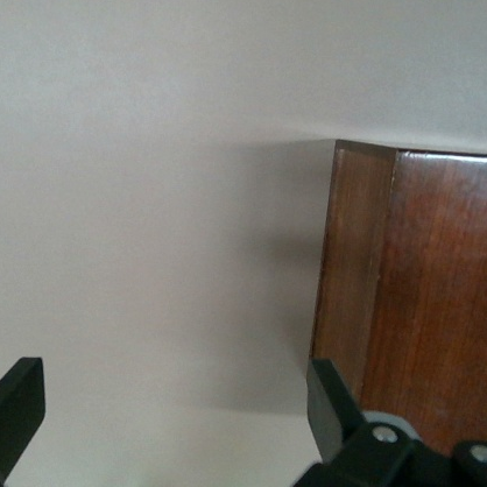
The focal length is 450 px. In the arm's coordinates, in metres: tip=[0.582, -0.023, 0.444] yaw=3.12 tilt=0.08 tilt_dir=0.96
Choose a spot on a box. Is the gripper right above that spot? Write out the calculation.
Box: pixel (457, 302)
Spot straight below the gripper: (212, 206)
Error right in the image ~ 0.224 m
Error up in the image ~ -0.058 m
Image right, in the arm's axes = (cos(yaw), sin(yaw)) = (cos(3.12), sin(3.12)) = (-1.000, 0.022)
Image up, in the arm's axes = (-sin(yaw), cos(yaw)) = (-0.022, -1.000)
Move = error right * image right + error up * image up = 0.224 * (-1.000, 0.022) + (-0.058) * (-0.022, -1.000) = (-0.223, 0.063) m
Goal = tip + move = (0.582, -0.023) + (-0.223, 0.063) = (0.359, 0.040) m
Length of the move = sqrt((-0.223)**2 + 0.063**2) = 0.232 m
Lined up (within 0.02 m)? 0.232 >= 0.02, so no
